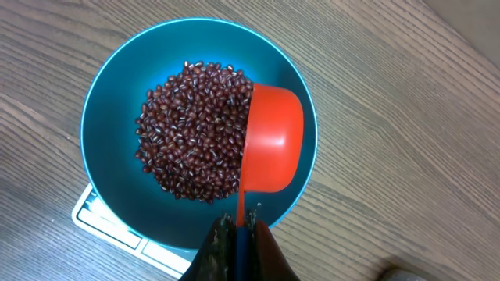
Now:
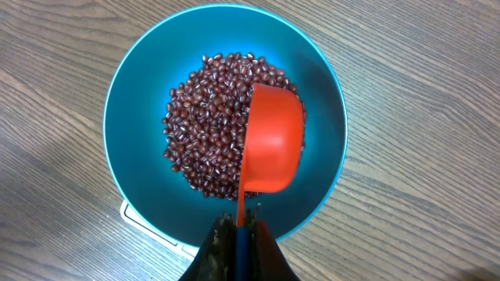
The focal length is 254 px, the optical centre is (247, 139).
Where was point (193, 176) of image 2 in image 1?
[164, 178]
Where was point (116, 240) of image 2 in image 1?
[61, 247]
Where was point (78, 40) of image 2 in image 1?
[28, 21]
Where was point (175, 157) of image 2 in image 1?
[147, 158]
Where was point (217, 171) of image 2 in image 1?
[191, 173]
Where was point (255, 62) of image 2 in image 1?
[233, 74]
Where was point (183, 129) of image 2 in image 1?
[158, 130]
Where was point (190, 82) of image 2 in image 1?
[168, 85]
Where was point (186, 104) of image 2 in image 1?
[163, 107]
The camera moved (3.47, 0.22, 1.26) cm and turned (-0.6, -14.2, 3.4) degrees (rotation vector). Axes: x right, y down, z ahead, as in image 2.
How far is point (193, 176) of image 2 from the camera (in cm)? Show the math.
Match in image 1: (164, 178)
Lens distortion: small
Corrected for the turn = (164, 178) rotated by (0.6, 14.2, -3.4) degrees = (232, 176)
Shift in x = 232 − 193 = 39 px
Pixels from centre = 232 − 247 = -15 px
Depth = (focal length × move right − pixels from centre × move ahead) ÷ shift = (254 × 3.47 − (-15) × 1.26) ÷ 39 = (881.38 − (-18.9)) ÷ 39 = 900.28 ÷ 39 = 23.1 cm
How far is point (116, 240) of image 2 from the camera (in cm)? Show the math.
Match in image 1: (61, 247)
Lens distortion: small
Corrected for the turn = (61, 247) rotated by (0.6, 14.2, -3.4) degrees = (150, 238)
Shift in x = 150 − 116 = 34 px
Pixels from centre = 150 − 247 = -97 px
Depth = (focal length × move right − pixels from centre × move ahead) ÷ shift = (254 × 3.47 − (-97) × 1.26) ÷ 34 = (881.38 − (-122.22)) ÷ 34 = 1003.6 ÷ 34 = 29.5 cm
